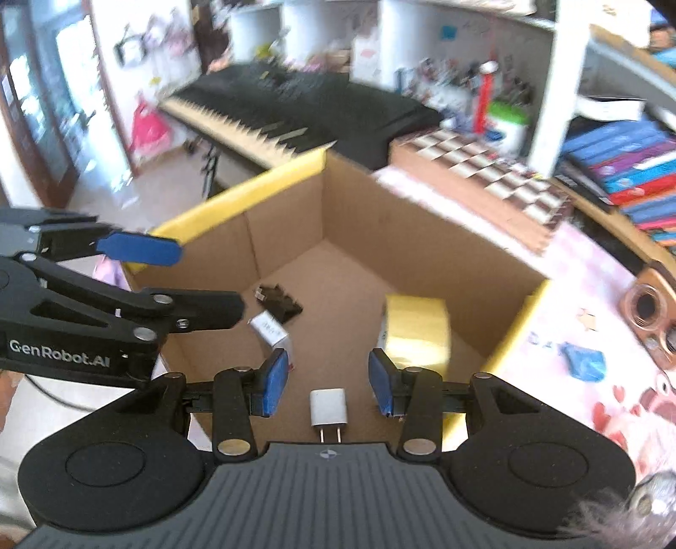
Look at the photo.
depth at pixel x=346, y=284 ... 33.4 cm
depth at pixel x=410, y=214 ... 25.3 cm
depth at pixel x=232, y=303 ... 13.3 cm
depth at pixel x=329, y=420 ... 21.6 cm
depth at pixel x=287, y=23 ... 72.8 cm
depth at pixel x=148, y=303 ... 10.0 cm
